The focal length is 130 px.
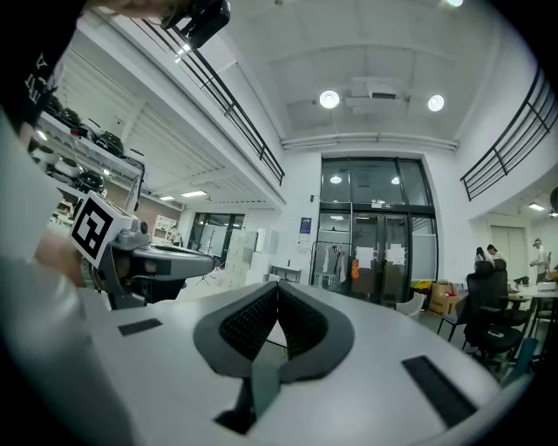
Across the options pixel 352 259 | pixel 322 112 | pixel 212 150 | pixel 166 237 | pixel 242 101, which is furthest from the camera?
pixel 166 237

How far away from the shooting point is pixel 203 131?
4.709 feet

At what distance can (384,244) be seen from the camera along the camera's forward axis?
2.92 metres

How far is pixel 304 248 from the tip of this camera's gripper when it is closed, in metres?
3.41

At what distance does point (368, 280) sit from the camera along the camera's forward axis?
2840 millimetres

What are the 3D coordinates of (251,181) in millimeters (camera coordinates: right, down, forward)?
(-567, -759, 2531)

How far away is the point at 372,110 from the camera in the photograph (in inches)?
101.91

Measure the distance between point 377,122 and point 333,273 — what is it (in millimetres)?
5096

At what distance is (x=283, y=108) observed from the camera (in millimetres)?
3658

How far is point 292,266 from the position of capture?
336.0 centimetres

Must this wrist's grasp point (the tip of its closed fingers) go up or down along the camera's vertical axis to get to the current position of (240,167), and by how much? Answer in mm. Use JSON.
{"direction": "up", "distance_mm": 971}

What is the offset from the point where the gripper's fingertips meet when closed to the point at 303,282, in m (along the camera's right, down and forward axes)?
(0.606, 1.544, 3.041)

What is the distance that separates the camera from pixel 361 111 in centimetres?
278.2

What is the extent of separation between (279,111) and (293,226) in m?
3.71

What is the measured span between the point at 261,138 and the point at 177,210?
5.75 m

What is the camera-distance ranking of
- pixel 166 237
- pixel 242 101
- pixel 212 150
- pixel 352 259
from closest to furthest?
pixel 212 150
pixel 242 101
pixel 352 259
pixel 166 237

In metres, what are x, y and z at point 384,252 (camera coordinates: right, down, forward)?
(2.690, 0.839, 2.869)

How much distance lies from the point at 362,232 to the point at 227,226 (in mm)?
4589

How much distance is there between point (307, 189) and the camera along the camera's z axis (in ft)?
12.60

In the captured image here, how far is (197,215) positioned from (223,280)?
3.85 meters

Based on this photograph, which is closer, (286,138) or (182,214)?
(286,138)

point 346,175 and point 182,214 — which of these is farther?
point 182,214

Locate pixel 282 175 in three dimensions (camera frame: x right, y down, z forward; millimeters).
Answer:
(59, -1446, 4179)

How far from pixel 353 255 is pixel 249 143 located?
3718 mm

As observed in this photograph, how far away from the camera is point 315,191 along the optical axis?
3741mm

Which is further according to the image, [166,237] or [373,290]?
[166,237]

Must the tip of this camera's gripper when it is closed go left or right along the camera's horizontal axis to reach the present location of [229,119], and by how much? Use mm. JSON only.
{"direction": "left", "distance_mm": 924}
